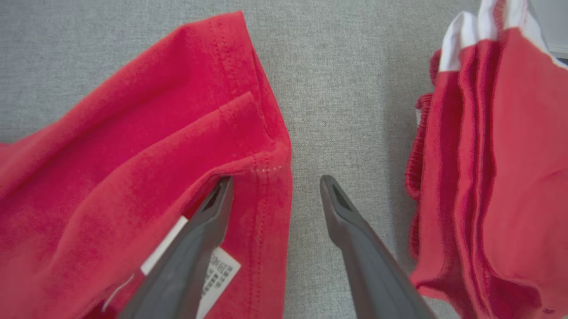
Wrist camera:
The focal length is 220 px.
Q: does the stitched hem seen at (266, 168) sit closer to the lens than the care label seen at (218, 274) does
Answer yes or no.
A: no
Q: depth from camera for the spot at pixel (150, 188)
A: 90 millimetres
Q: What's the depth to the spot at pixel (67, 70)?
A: 118 millimetres
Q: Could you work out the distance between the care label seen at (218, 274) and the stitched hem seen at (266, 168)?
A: 46 millimetres
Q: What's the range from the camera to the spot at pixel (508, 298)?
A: 88 millimetres
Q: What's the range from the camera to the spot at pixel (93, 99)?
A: 86 millimetres
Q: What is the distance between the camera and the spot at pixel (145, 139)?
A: 105 millimetres
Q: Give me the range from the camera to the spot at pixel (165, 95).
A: 106 millimetres
